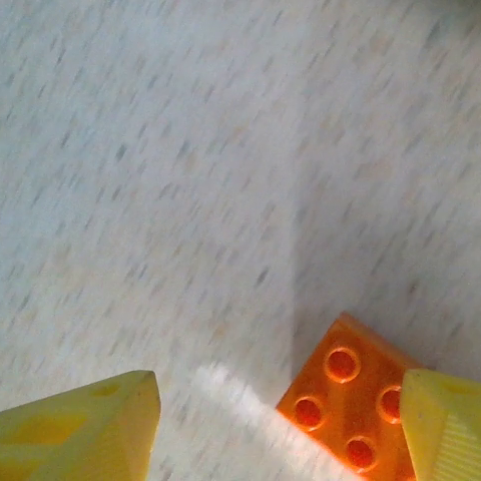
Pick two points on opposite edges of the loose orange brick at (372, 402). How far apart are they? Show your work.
Actual size: about 3.3 cm
Edge pixels: (335, 456), (406, 355)
Apparent size = sqrt((406 - 335)^2 + (456 - 355)^2) = 123 px
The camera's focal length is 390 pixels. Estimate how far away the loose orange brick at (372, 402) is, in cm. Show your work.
Depth = focal length * actual size / apparent size = 390 * 3.3 / 123 = 10.5 cm
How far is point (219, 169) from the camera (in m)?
0.137
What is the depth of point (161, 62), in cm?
14.6
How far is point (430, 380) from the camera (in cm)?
8.2
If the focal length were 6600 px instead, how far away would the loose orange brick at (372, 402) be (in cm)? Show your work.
Depth = focal length * actual size / apparent size = 6600 * 3.3 / 123 = 177.1 cm
